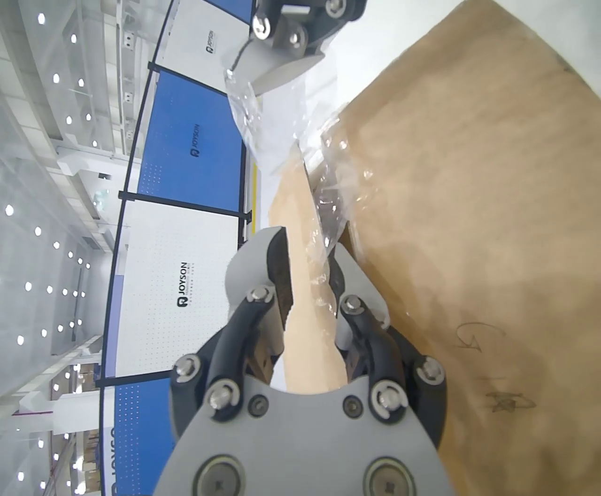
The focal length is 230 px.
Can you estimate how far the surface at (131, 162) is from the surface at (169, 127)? Best guess: 53.4cm.
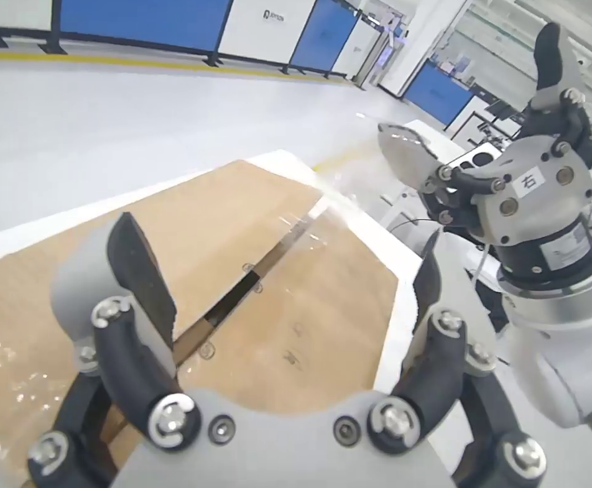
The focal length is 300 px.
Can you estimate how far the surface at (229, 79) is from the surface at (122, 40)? Best guess: 100.6cm.
